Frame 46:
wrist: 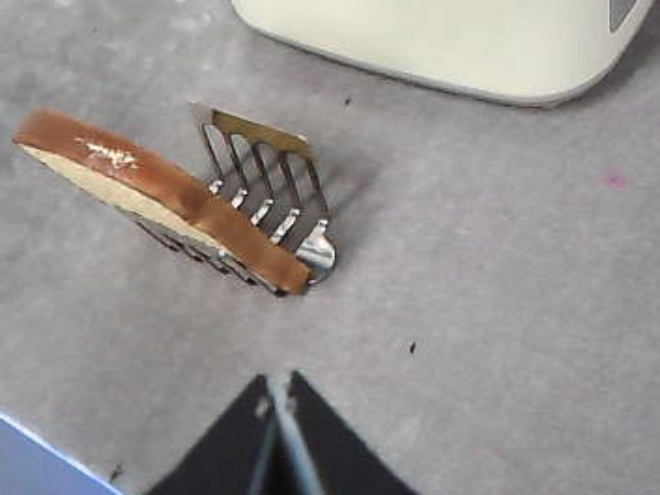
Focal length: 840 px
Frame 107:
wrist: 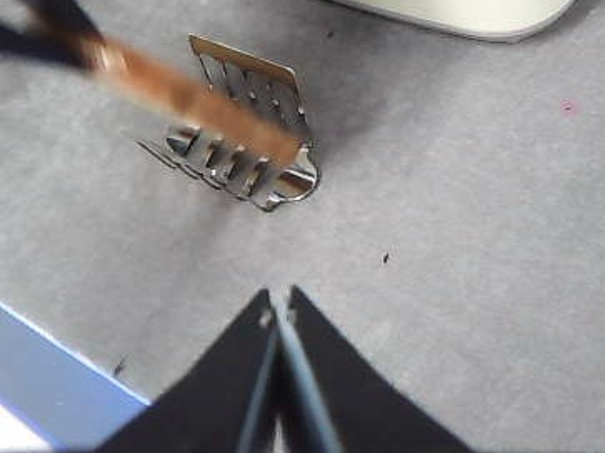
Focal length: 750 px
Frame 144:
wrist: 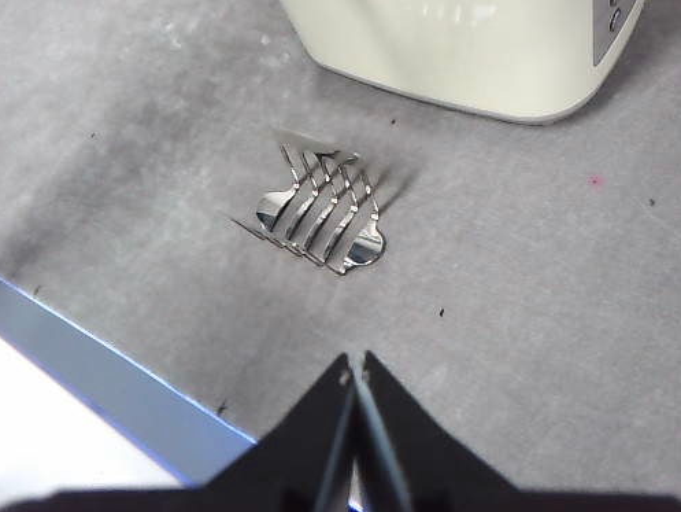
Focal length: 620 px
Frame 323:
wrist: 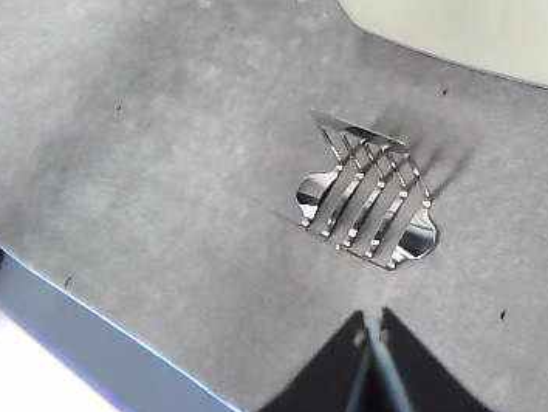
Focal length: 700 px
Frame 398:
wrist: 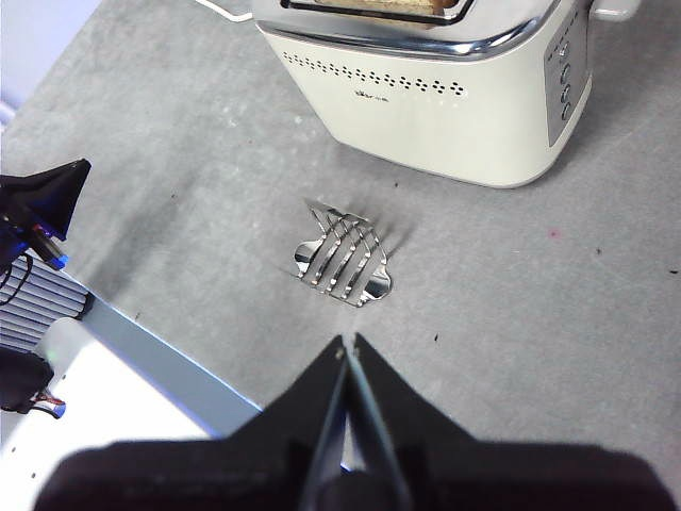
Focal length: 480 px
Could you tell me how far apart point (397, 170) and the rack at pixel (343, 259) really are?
Approximately 11.0 cm.
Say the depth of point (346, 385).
Approximately 10.9 cm.
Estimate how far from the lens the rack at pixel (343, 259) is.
Approximately 47.7 cm.
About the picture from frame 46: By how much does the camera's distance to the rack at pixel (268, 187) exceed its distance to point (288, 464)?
Approximately 37.3 cm.
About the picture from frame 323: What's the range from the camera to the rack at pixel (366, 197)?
Approximately 47.6 cm.
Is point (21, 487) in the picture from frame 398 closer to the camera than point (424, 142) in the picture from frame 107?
No.
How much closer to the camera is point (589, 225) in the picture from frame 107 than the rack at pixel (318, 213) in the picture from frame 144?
7.7 cm.
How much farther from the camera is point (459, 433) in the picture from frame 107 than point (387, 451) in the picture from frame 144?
28.0 cm.
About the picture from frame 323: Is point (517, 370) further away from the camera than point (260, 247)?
No.
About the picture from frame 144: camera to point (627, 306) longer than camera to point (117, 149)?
No.
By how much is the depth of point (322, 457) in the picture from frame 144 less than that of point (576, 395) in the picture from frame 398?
26.6 cm.
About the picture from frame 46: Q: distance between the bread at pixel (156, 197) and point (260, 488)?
Approximately 24.1 cm.
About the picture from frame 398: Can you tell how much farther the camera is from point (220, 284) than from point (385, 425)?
Approximately 44.6 cm.
